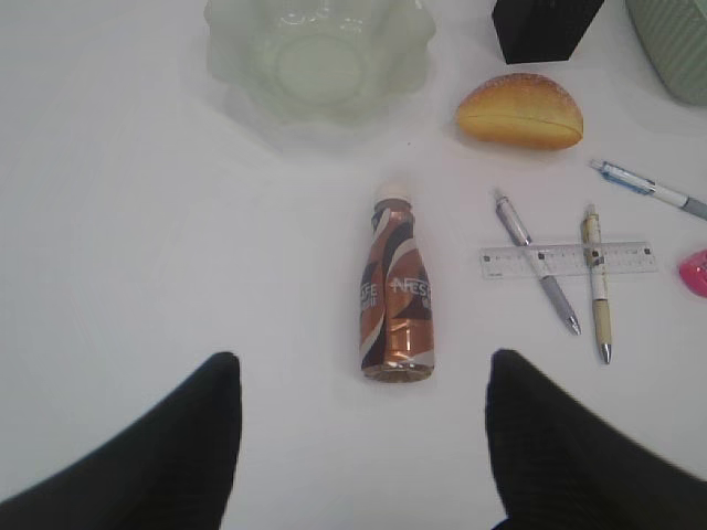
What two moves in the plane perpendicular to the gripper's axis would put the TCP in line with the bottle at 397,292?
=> right: 2.9 cm, down: 10.7 cm
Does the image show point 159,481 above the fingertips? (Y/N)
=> N
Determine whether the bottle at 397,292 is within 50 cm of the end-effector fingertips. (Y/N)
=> Y
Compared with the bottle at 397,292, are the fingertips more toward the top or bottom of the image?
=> bottom
